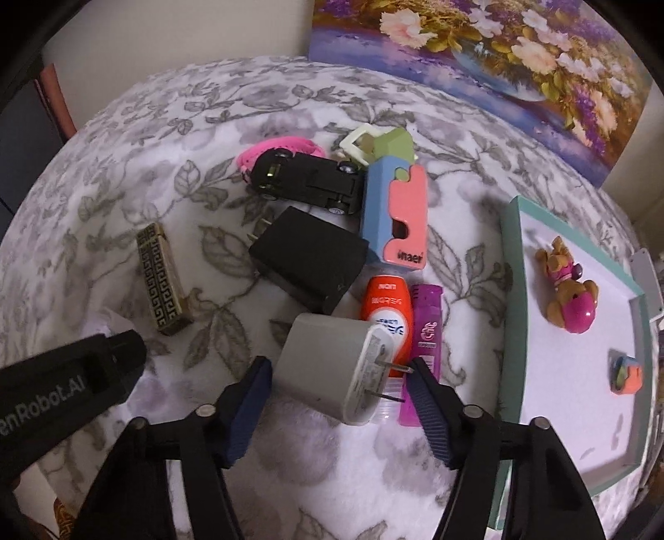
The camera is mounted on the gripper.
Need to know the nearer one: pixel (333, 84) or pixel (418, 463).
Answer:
Pixel (418, 463)
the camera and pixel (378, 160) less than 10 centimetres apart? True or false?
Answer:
False
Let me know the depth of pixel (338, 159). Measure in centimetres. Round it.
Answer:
19 centimetres
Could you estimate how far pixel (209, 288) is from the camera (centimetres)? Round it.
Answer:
14 centimetres
